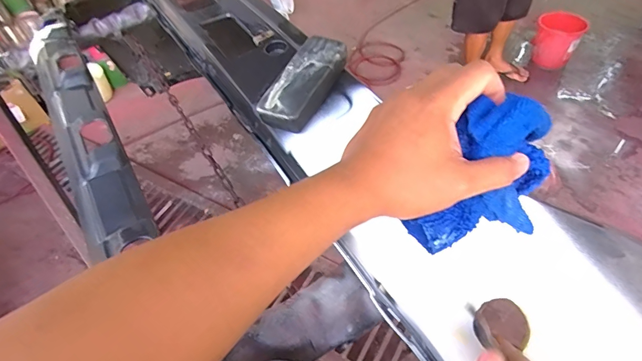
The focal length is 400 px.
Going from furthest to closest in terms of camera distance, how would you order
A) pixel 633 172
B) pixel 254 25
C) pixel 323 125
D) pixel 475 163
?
pixel 633 172 → pixel 254 25 → pixel 323 125 → pixel 475 163

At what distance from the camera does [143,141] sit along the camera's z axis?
2088 millimetres

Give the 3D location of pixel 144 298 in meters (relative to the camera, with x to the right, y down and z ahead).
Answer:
(-0.090, 0.061, 0.203)

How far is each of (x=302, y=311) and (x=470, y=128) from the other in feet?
0.67

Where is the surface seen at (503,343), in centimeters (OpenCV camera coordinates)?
(12.9, 11.6, 28.0)

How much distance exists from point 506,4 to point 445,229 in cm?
187.5

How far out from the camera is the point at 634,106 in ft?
7.06

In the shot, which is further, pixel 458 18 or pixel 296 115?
pixel 458 18

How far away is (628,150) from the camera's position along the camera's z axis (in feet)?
6.24

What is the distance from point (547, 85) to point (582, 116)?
351 millimetres

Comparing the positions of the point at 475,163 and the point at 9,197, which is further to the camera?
the point at 9,197

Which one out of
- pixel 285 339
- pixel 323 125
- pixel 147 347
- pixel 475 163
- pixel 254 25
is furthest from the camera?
pixel 254 25

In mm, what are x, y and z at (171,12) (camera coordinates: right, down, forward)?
(-214, -242, 567)

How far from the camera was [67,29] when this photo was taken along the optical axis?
67.9cm

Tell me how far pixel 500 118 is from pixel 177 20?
1.508ft

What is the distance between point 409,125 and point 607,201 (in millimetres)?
1813

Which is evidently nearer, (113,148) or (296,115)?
(296,115)

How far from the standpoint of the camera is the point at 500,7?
5.877 feet

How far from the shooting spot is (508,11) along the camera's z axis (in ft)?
6.17

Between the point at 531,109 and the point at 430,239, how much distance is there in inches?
4.68

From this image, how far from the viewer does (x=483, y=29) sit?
72.38 inches

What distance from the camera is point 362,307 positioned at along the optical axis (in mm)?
361

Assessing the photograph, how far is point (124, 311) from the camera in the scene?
0.646ft
